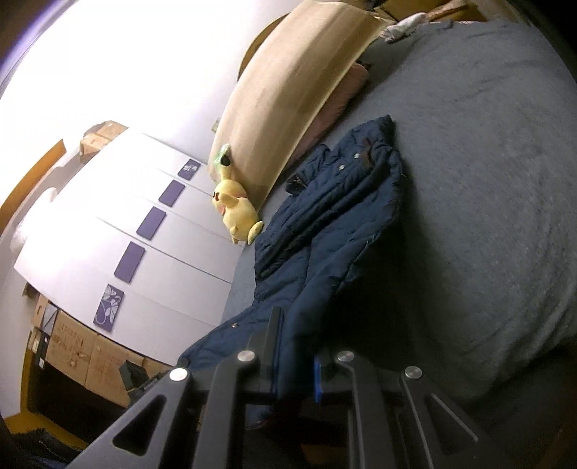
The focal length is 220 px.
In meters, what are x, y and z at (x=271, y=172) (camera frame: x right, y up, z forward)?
(-0.089, 0.362, 0.926)

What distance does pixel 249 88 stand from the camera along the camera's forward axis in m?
0.757

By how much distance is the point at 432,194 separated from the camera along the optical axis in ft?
0.779

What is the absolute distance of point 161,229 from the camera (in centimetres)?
161.0

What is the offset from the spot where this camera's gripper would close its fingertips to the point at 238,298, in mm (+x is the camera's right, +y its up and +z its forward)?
(-190, -118, 628)

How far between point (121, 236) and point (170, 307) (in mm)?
704

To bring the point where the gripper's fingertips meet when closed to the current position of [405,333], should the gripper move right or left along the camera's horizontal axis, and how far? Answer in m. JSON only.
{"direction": "right", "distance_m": 0.120}

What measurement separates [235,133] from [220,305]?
4.148 ft

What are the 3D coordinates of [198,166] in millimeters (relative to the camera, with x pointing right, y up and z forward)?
(-1002, 944, 2090)

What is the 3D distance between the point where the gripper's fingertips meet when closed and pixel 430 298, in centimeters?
15.9

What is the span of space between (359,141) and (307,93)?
0.402m

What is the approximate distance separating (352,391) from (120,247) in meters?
1.858

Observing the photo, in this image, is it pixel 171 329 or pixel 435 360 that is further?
pixel 171 329

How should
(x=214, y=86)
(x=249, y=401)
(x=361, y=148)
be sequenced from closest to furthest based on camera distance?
(x=249, y=401) < (x=361, y=148) < (x=214, y=86)

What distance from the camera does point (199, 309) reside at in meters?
1.551

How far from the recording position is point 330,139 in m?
0.686

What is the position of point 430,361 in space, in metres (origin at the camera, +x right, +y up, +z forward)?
(0.134, -0.103, 0.165)

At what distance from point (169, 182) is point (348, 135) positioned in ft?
6.344

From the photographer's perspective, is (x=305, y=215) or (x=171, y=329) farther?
(x=171, y=329)

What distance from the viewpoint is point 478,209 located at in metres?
0.172

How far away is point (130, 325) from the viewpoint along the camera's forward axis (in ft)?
3.901

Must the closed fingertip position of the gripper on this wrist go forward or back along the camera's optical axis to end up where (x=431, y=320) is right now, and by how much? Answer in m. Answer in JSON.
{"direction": "forward", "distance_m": 0.055}

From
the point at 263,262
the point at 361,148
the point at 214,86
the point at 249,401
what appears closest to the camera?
the point at 249,401

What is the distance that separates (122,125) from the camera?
1708 mm

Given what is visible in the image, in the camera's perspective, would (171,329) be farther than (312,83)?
Yes

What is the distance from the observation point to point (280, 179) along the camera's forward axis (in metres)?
1.016

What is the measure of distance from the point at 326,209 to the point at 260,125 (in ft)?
1.923
